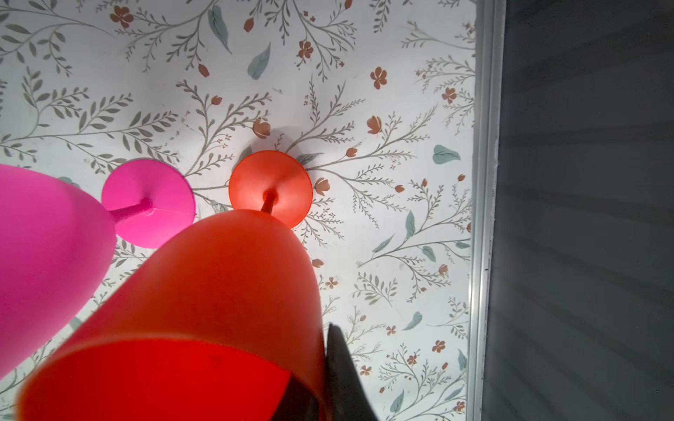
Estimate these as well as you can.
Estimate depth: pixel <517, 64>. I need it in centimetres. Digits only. 26.6
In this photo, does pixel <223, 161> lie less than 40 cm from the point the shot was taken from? yep
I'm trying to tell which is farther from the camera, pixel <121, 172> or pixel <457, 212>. pixel <457, 212>
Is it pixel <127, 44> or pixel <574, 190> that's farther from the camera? pixel <574, 190>
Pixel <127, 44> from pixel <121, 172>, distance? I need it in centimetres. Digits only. 9.6
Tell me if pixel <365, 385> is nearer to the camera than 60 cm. yep
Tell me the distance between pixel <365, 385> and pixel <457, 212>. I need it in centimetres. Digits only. 21.7
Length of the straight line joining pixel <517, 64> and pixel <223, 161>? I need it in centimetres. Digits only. 33.3
